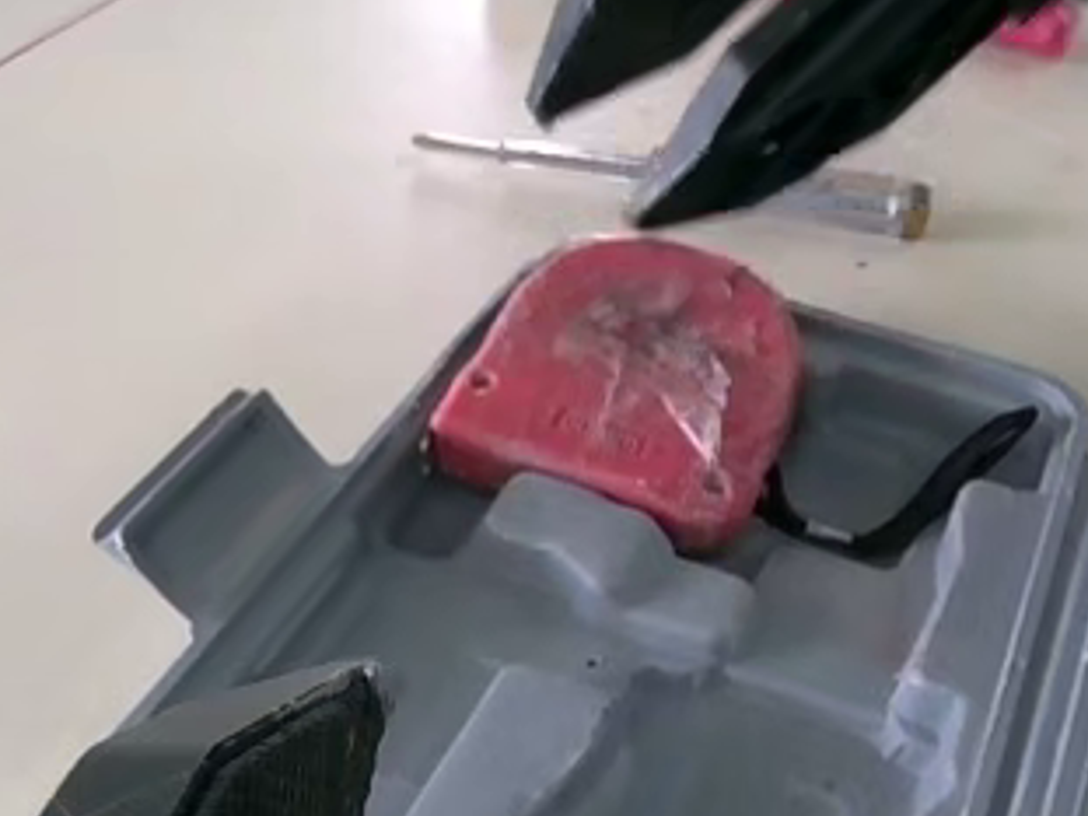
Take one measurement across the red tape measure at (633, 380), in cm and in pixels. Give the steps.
Physical span ≈ 5.9 cm
Endpoints: (483, 335), (787, 427)
Span in the image = √((787 − 483)² + (427 − 335)²) = 318 px
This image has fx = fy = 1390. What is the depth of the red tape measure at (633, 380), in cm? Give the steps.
Depth = focal length × physical span ÷ span in the image = 1390 × 5.9 ÷ 318 = 25.8 cm
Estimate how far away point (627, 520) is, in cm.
23.7
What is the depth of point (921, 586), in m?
0.245
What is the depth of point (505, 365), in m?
0.251
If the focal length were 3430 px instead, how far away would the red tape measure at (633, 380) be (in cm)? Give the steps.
Depth = focal length × physical span ÷ span in the image = 3430 × 5.9 ÷ 318 = 63.6 cm
